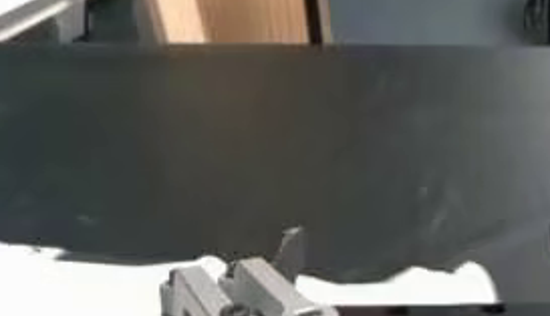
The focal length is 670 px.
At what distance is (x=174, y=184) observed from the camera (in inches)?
19.09

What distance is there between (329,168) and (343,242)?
3.21 inches

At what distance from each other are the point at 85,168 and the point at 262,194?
14.9 cm

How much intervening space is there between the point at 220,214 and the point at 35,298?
0.112 m

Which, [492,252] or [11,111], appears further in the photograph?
[11,111]

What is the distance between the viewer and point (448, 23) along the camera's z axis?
273.9cm

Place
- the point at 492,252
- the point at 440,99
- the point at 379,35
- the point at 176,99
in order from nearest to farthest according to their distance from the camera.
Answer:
the point at 492,252 → the point at 440,99 → the point at 176,99 → the point at 379,35

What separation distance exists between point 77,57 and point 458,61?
392 millimetres

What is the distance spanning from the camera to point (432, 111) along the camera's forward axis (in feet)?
1.658

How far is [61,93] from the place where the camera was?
2.140ft

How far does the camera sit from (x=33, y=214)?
1.591 feet

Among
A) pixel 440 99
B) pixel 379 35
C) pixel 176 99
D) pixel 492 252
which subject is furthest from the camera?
pixel 379 35

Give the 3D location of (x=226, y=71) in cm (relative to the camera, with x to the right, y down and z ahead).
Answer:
(-4.3, -8.2, 63.3)

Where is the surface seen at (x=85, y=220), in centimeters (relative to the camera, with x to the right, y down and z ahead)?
(-11.9, 3.9, 46.6)

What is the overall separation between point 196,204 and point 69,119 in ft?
0.654

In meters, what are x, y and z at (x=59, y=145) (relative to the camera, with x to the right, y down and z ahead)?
(-0.165, -0.012, 0.562)

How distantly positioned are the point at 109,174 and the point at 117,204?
0.141 ft

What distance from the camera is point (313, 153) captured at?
48.6cm

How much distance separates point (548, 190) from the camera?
1.310 ft

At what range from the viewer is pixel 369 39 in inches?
106.57

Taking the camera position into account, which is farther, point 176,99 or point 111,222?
point 176,99

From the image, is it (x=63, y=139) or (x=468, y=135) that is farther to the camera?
(x=63, y=139)

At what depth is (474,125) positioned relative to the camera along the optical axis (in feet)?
1.565
